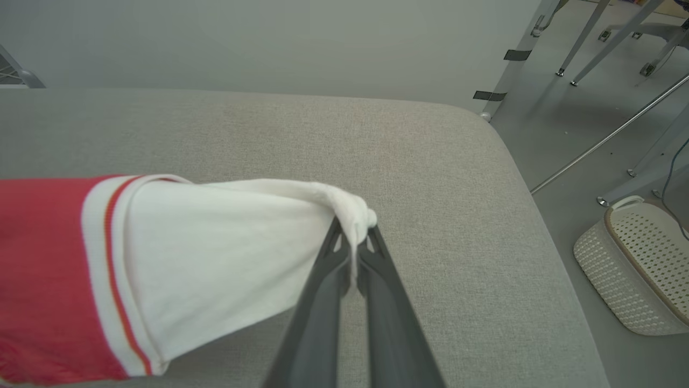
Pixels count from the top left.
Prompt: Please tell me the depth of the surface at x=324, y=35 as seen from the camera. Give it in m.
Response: Close to 0.510 m.

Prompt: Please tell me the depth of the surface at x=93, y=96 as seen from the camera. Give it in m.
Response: Close to 0.387 m.

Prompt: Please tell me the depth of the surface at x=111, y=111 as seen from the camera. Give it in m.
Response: Close to 0.362 m.

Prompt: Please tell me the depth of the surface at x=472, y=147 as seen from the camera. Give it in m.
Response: Close to 0.376 m.

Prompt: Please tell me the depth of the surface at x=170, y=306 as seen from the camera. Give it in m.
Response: Close to 0.117 m.

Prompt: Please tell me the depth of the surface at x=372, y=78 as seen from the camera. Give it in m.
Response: Close to 0.573 m.

